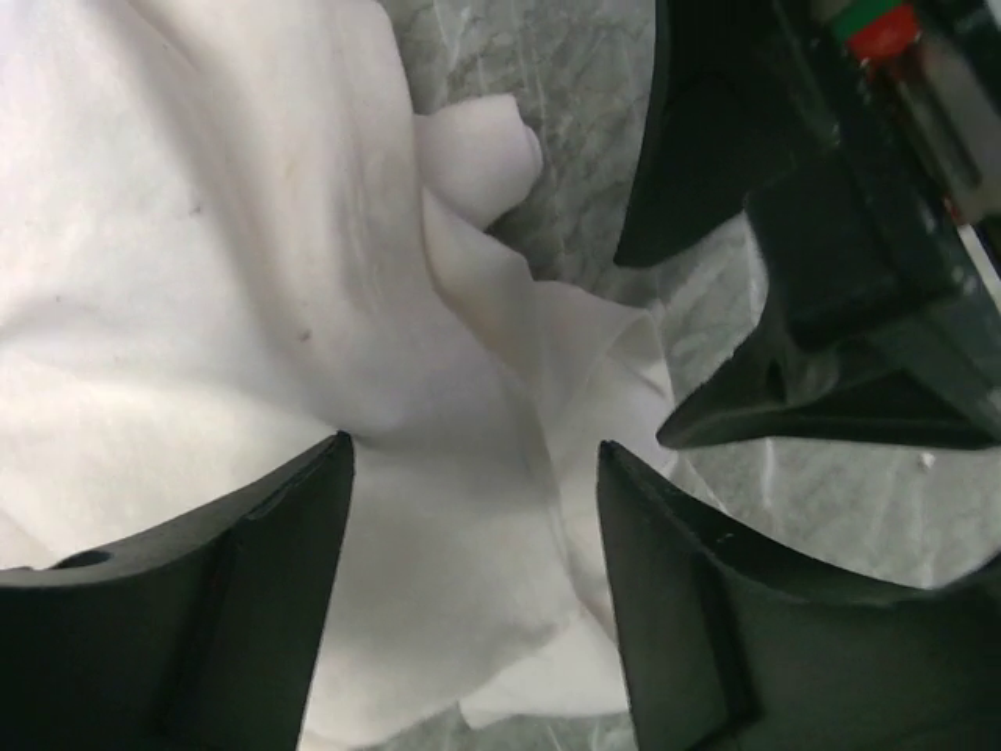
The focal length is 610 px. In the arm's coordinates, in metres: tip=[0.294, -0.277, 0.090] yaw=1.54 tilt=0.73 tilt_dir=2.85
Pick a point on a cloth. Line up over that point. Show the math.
Cloth: pixel (252, 266)
Where the gripper would land: (467, 441)
Gap right in the image ≈ -0.050 m
Gap up in the image ≈ 0.043 m
Image right, in the arm's axes = (cos(yaw), sin(yaw)) = (cos(1.54), sin(1.54)) = (0.031, 1.000)
Image up, in the arm's axes = (-sin(yaw), cos(yaw)) = (-1.000, 0.031)
Move = gap right · image right + gap up · image up = -0.050 · (0.031, 1.000) + 0.043 · (-1.000, 0.031) = (-0.045, -0.049) m
New position = tip + move = (0.294, -0.277) + (-0.045, -0.049) = (0.249, -0.326) m
Length of the move = √((-0.045)² + (-0.049)²) = 0.067 m
Lined up before the move (within 0.02 m)? 0.067 ≥ 0.02, so no
